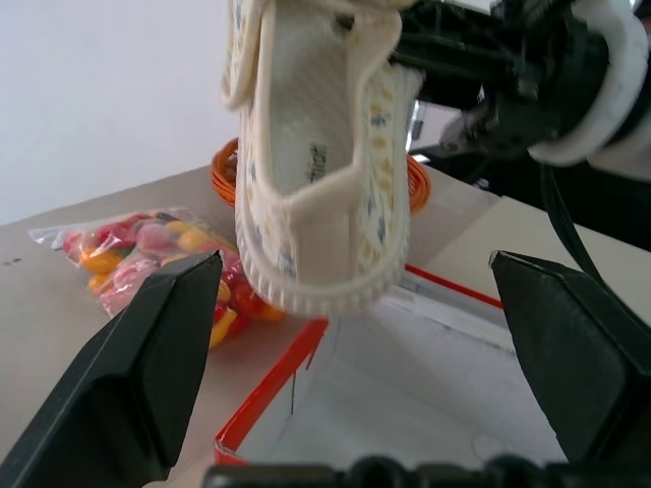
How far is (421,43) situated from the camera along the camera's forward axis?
0.130 meters

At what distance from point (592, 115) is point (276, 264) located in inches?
5.08

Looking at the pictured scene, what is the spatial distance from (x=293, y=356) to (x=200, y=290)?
17.2 cm

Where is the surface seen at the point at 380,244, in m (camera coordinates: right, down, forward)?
(0.017, 0.000, 0.121)

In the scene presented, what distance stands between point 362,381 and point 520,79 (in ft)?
0.747

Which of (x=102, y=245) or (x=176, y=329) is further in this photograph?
(x=102, y=245)

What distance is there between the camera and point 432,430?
0.268 m

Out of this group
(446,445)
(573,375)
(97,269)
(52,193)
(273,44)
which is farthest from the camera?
(52,193)

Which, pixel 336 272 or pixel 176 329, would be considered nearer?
pixel 176 329

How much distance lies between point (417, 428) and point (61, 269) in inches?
14.20

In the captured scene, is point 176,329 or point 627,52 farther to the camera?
point 627,52

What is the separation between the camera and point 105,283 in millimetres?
348

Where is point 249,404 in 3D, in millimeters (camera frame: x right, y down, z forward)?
(-39, 83, 208)

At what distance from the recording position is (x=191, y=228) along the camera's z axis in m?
0.383

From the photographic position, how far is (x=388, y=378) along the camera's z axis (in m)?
0.290

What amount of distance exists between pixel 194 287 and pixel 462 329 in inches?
8.12

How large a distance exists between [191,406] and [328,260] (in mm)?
55

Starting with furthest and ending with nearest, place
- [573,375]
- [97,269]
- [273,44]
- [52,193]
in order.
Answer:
[52,193]
[97,269]
[273,44]
[573,375]

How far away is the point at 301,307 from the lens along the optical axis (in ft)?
0.397

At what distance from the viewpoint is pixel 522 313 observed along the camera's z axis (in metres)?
0.088

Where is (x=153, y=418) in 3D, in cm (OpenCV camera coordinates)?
(-2.7, 2.7, 6.3)

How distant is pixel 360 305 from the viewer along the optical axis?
0.122m

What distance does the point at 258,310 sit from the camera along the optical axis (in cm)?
33.3
